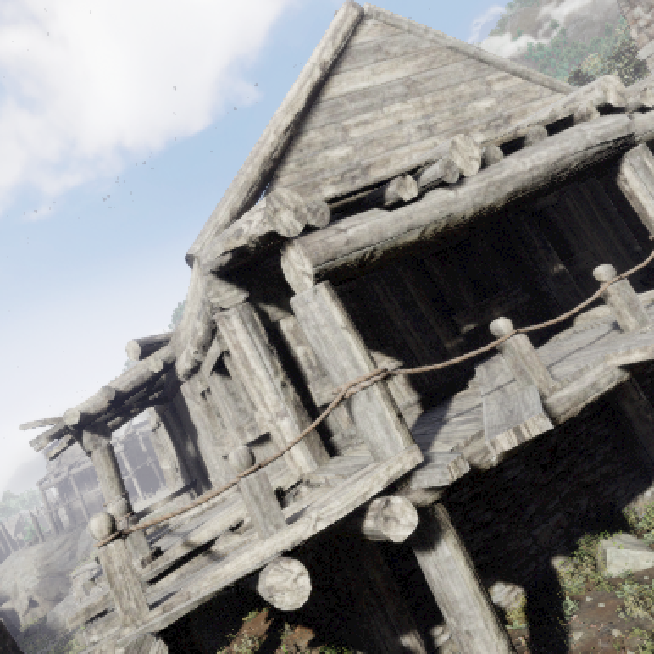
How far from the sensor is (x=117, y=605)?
134 inches

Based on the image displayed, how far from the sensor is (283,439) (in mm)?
6282

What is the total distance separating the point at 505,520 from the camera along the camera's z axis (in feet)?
23.2

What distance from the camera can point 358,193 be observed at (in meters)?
6.10

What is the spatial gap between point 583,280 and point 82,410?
9.21 m

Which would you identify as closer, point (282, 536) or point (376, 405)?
point (282, 536)

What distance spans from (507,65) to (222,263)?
22.8ft

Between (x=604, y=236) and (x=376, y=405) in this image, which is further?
(x=604, y=236)

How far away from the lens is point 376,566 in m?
6.06

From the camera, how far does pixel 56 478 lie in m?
45.3

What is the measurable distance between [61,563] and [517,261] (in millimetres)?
46431

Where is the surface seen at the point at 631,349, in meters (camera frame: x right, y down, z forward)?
(2.75, 0.24, 5.19)

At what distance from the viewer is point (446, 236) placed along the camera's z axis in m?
5.78

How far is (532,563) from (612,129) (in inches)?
210

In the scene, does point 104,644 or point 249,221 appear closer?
point 104,644

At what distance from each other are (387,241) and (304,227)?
793 millimetres

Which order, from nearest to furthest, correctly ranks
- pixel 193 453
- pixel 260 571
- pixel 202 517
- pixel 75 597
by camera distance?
pixel 260 571 < pixel 202 517 < pixel 193 453 < pixel 75 597

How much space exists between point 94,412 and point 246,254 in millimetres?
6215

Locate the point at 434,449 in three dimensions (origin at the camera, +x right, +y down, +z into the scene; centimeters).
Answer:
(94, 111, 480)

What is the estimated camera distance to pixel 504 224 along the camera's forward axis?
28.6 feet

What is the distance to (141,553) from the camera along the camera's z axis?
18.2 ft

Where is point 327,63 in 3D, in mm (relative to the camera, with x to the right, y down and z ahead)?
(-35, -3936, 8853)

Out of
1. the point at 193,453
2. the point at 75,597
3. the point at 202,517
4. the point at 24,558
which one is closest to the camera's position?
the point at 202,517
